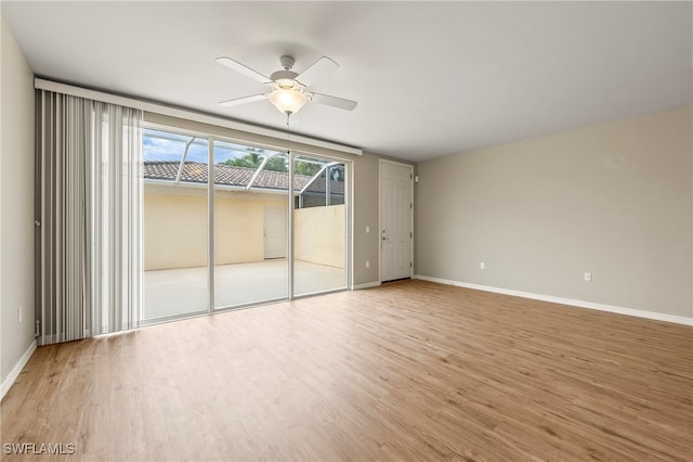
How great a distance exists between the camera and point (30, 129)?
2742mm

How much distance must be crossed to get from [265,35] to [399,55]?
3.63ft

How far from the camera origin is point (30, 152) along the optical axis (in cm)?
273

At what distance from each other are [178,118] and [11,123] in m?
1.62

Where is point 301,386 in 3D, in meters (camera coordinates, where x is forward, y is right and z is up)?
(2.20, -0.34, -1.17)

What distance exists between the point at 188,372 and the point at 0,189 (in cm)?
188

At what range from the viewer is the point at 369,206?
5871 mm

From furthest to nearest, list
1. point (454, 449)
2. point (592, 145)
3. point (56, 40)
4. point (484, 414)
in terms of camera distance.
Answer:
point (592, 145) > point (56, 40) > point (484, 414) > point (454, 449)

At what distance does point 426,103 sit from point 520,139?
2.48 meters

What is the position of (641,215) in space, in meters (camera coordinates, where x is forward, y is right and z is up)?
(3.92, 3.97, 0.21)

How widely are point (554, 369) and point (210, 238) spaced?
159 inches

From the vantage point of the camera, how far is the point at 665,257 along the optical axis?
3.74 meters

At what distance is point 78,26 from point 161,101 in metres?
1.34

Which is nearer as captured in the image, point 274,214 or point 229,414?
point 229,414

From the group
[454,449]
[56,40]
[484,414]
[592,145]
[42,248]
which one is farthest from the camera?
[592,145]

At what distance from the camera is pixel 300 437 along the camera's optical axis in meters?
1.66

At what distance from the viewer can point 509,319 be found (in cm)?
379

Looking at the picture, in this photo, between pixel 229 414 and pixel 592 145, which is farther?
pixel 592 145

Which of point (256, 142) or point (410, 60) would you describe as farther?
point (256, 142)

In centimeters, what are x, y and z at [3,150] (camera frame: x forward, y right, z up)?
(210, -247, 58)

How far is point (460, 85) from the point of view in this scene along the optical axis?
302 cm

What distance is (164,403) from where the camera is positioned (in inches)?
77.5

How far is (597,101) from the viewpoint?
3428mm
